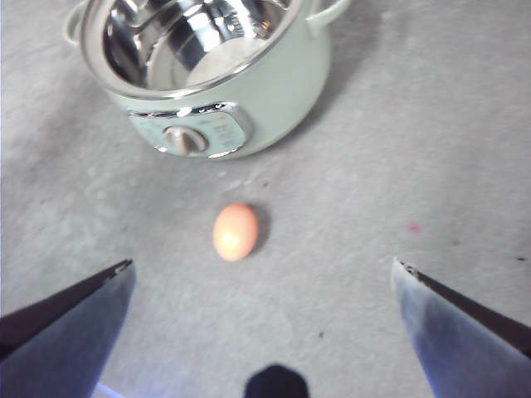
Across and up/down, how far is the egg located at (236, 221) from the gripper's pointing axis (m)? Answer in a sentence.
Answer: It's 0.034 meters left and 0.082 meters down in the gripper's frame.
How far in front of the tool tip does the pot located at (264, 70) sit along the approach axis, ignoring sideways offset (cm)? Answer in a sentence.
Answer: In the gripper's forward direction, the gap from the tips to the pot located at (264, 70) measures 21.6 centimeters.
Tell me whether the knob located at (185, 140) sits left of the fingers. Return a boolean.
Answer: True
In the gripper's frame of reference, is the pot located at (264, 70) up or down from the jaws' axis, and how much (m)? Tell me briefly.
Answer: You'd move 0.059 meters up.
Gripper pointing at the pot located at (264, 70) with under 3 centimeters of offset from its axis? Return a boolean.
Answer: False
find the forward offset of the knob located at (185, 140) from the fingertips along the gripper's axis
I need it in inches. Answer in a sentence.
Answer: The fingertips would come level with the knob located at (185, 140) after a forward move of 9.0 inches.
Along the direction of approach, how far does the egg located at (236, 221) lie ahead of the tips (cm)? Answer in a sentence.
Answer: Along the tool axis, the egg located at (236, 221) sits beyond the tool tip by 21.9 centimeters.
